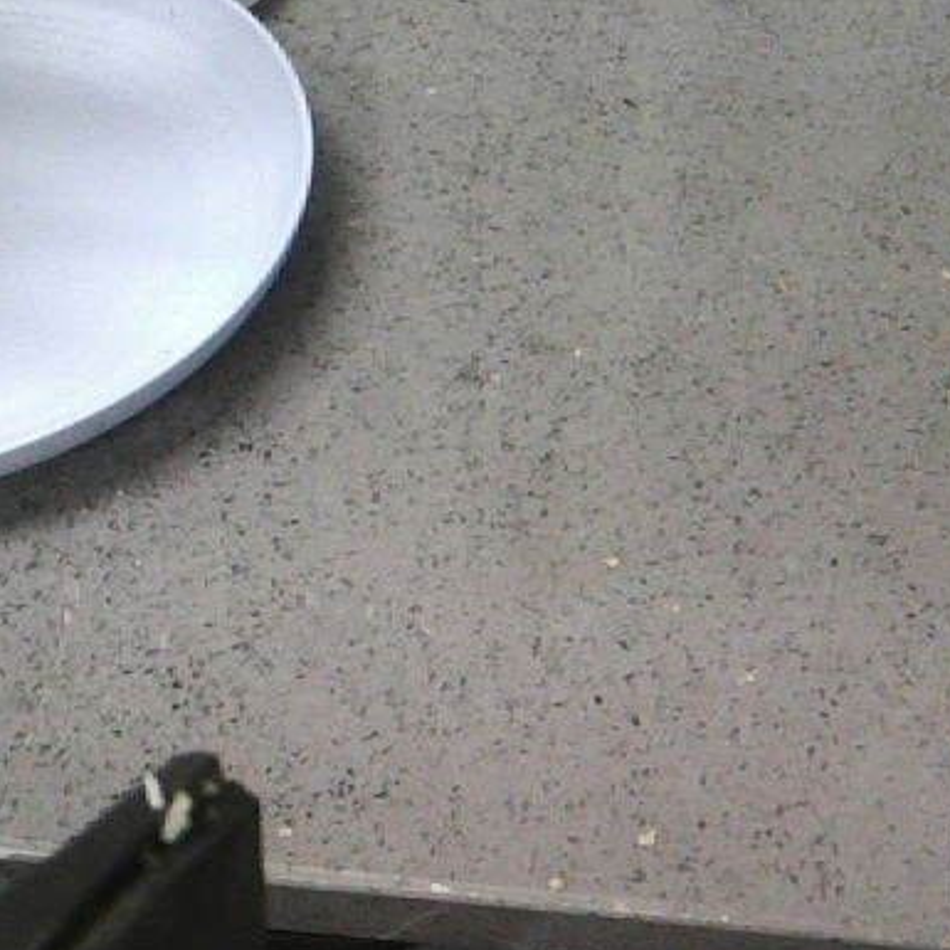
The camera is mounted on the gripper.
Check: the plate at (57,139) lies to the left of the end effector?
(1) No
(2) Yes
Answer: 2
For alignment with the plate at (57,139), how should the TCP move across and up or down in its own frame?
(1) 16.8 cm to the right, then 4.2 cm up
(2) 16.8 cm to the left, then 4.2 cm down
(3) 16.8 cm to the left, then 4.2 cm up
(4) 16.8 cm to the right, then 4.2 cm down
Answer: 3
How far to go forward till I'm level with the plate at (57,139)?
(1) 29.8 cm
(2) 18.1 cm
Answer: 1
